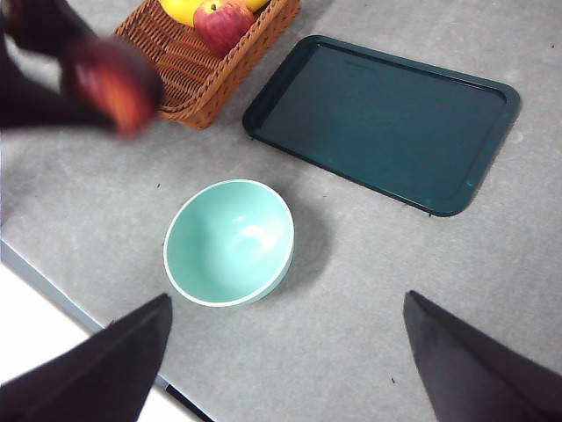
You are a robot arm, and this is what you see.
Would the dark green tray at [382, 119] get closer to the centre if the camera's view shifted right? Yes
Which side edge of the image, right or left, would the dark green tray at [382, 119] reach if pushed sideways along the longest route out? Left
